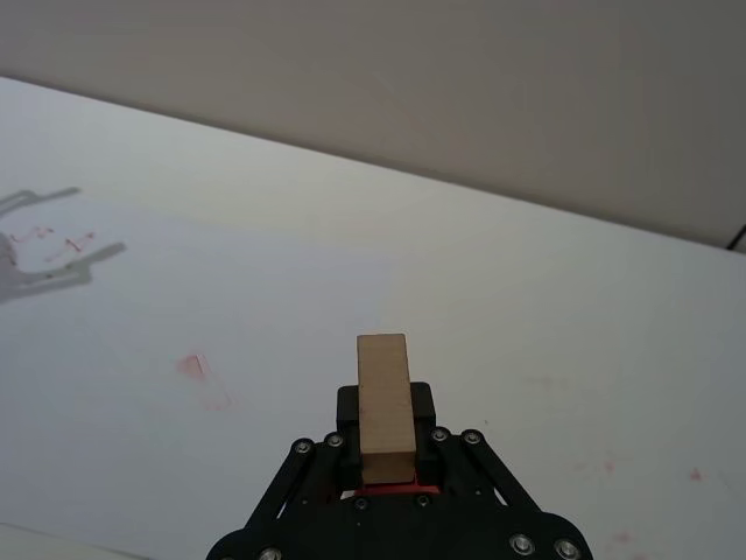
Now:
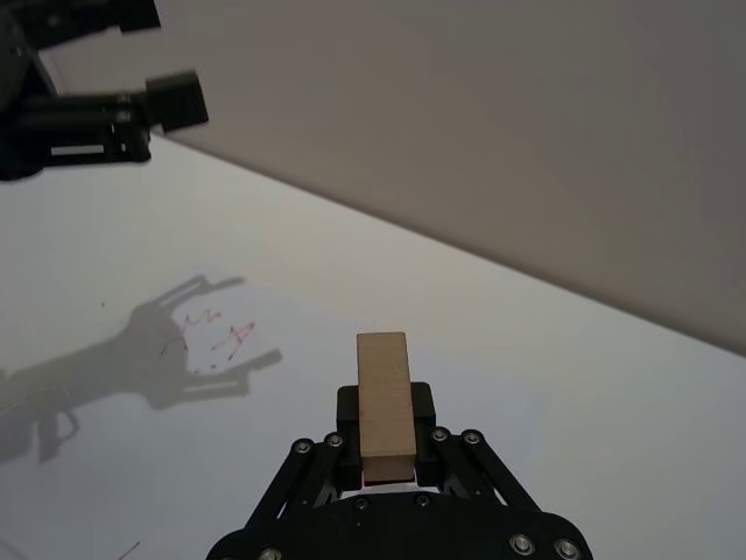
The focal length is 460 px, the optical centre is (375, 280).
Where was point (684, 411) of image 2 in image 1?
[495, 245]
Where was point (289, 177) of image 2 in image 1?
[121, 102]
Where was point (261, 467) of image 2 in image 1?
[113, 338]
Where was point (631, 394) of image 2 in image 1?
[453, 239]
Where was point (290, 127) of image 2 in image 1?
[111, 45]
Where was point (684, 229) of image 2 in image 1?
[480, 98]
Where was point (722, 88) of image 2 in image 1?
out of view
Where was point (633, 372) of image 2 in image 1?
[455, 224]
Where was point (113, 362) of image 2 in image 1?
out of view
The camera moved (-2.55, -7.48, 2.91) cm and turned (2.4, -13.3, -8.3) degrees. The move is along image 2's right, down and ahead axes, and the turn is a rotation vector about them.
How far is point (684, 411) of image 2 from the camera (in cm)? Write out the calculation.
Match in image 1: (495, 245)
Lens distortion: small
Without the rotation = (495, 245) rotated by (-2.4, 13.3, 8.3) degrees = (621, 290)
Disparity in y = 290 - 411 = -121 px
Pixels from centre = 290 - 280 = 10 px
Depth = (focal length * move down - pixels from centre * move ahead) / disparity = (460 * (-7.48) - 10 * 2.91) / (-121) = (-3440.8 - 29.1) / (-121) = -3469.9 / (-121) = 28.7 cm
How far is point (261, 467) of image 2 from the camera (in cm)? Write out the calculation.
Match in image 1: (113, 338)
Lens distortion: small
Without the rotation = (113, 338) rotated by (-2.4, 13.3, 8.3) degrees = (233, 323)
Disparity in y = 323 - 467 = -144 px
Pixels from centre = 323 - 280 = 43 px
Depth = (focal length * move down - pixels from centre * move ahead) / disparity = (460 * (-7.48) - 43 * 2.91) / (-144) = (-3440.8 - 125.13) / (-144) = -3565.93 / (-144) = 24.8 cm
